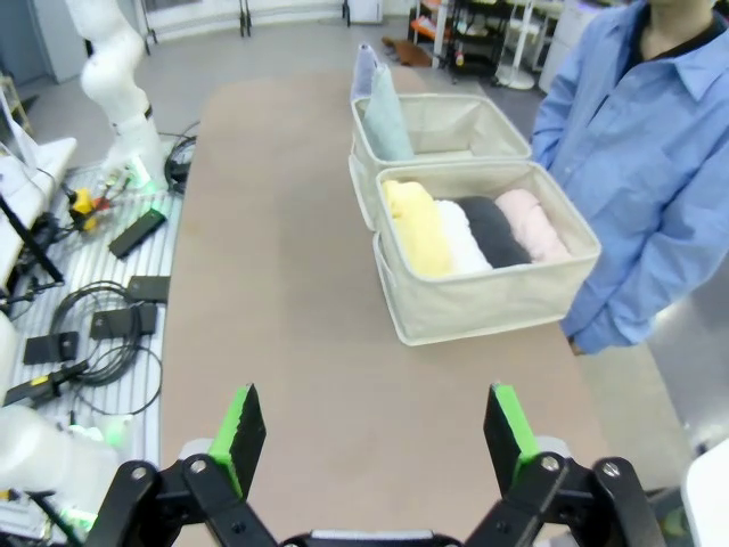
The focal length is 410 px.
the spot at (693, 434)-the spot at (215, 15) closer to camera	the spot at (693, 434)
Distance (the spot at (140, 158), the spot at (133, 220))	16.2 centimetres
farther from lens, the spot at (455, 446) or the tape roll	tape roll not found
